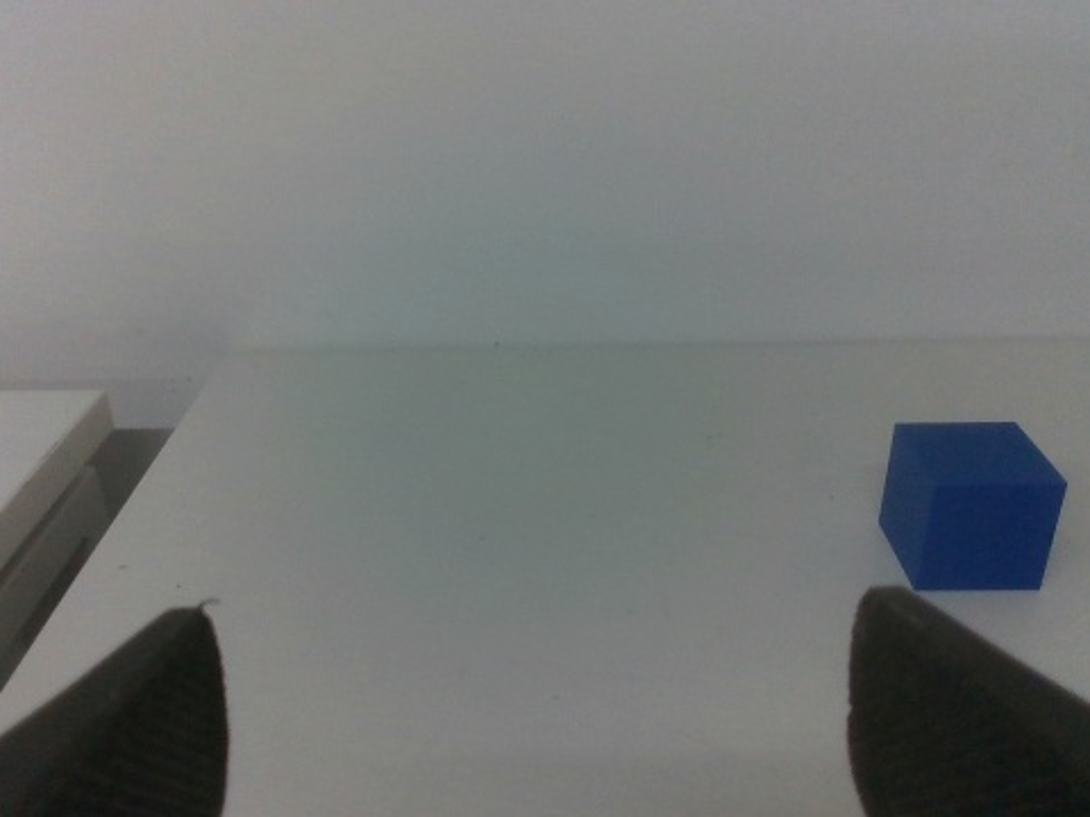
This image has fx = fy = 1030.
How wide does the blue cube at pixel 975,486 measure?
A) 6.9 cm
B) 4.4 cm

A

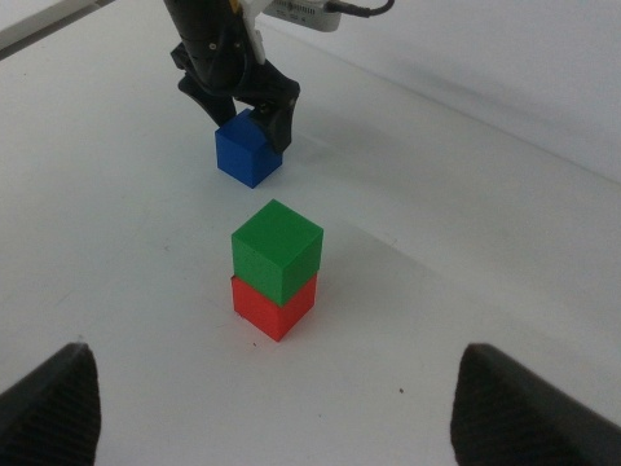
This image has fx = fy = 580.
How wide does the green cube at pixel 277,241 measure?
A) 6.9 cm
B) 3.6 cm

A

